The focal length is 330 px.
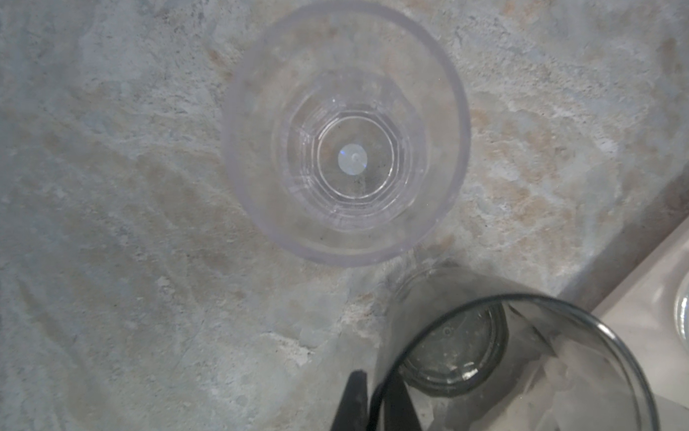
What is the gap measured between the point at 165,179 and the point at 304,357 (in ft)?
0.335

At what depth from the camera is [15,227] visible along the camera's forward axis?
172 mm

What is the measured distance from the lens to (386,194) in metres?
0.157

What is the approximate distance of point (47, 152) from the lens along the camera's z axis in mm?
168

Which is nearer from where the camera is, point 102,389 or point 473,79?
point 473,79

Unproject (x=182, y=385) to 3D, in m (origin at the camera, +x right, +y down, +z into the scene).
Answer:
(-0.075, 0.074, 0.172)

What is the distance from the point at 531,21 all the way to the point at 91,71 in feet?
0.681

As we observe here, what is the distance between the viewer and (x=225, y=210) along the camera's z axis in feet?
0.540

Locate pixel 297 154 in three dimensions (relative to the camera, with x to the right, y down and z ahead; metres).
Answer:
(-0.022, -0.027, 0.160)

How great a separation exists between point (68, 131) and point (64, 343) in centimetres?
9.2

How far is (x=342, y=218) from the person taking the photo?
0.522 feet

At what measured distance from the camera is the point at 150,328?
17.1 centimetres

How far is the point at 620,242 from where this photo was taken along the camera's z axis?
15.1cm

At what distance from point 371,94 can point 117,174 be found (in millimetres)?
123

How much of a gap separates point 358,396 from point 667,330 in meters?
0.167

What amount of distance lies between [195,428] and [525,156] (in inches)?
7.86

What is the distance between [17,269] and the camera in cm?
17.3

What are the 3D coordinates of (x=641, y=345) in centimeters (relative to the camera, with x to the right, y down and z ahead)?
(14.5, 5.9, 15.1)

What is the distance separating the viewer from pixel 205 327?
0.555ft

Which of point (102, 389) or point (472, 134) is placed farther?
point (102, 389)

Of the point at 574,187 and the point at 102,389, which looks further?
the point at 102,389
